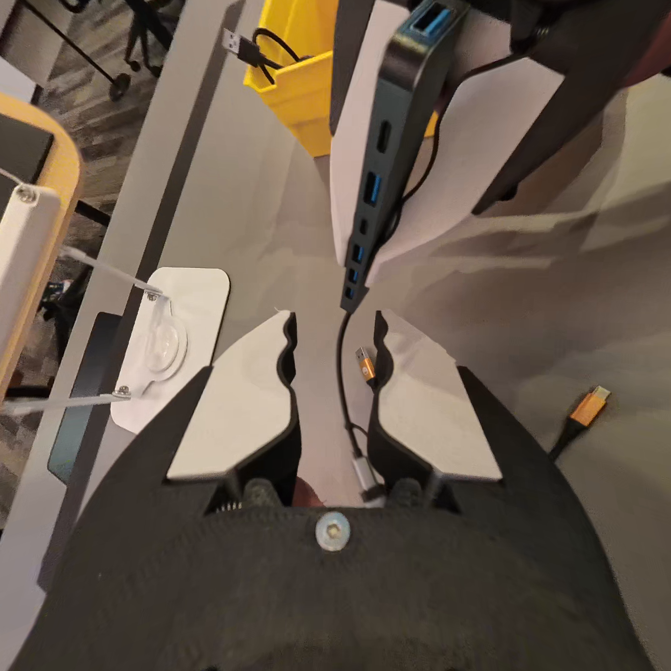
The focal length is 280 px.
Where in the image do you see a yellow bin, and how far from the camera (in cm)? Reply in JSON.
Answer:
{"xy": [297, 83], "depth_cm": 24.0}

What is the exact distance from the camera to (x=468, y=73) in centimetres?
8.8

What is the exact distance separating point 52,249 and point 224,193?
226 millimetres

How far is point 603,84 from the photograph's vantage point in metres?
0.08

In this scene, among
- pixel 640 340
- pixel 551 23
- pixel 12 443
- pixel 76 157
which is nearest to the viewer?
pixel 551 23

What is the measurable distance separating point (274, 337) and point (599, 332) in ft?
0.73

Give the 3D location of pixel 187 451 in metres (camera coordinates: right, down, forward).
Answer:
(-0.035, 0.027, 0.066)

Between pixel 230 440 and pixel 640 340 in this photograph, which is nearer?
pixel 230 440

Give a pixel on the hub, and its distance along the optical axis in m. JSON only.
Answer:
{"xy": [392, 145], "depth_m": 0.076}

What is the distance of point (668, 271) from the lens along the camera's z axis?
0.609 ft

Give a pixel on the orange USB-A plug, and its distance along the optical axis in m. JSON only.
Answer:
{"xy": [365, 366], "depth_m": 0.249}

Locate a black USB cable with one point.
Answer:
(239,47)

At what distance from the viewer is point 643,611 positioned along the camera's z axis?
0.16 m

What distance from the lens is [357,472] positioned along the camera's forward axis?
24.2 centimetres

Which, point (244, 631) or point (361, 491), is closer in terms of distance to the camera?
point (244, 631)

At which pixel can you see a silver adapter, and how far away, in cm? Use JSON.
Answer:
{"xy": [365, 475], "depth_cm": 23.9}

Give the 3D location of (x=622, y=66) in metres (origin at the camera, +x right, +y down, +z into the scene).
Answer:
(0.077, -0.073, 0.076)

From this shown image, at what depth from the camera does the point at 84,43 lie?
116.14 inches

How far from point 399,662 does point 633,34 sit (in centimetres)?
14.3

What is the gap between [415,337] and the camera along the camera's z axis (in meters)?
0.11

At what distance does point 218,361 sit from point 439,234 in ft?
0.31

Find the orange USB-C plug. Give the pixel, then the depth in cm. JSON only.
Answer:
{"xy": [588, 406], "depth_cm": 18.2}

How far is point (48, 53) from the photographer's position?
3218 mm
